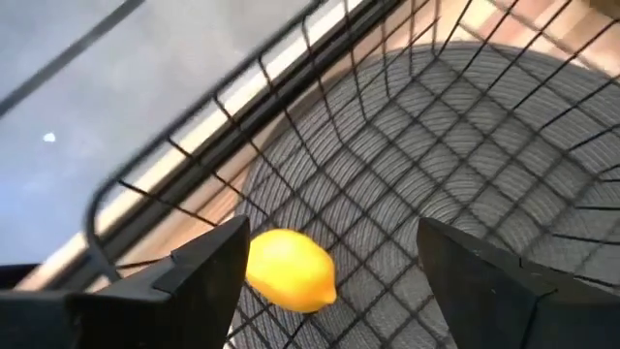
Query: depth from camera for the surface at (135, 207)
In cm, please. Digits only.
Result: 25.8
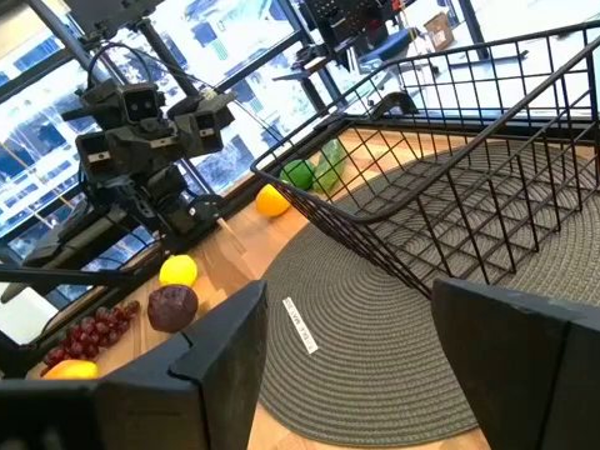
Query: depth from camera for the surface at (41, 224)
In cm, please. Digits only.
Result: 373.8
